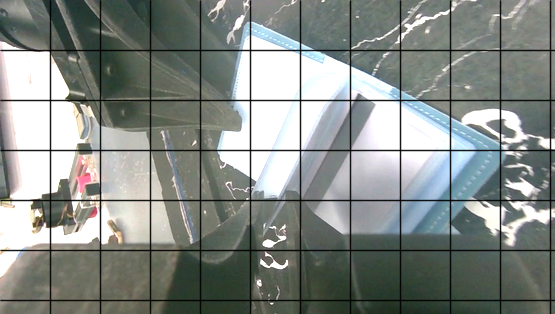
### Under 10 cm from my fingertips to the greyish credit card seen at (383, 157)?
yes

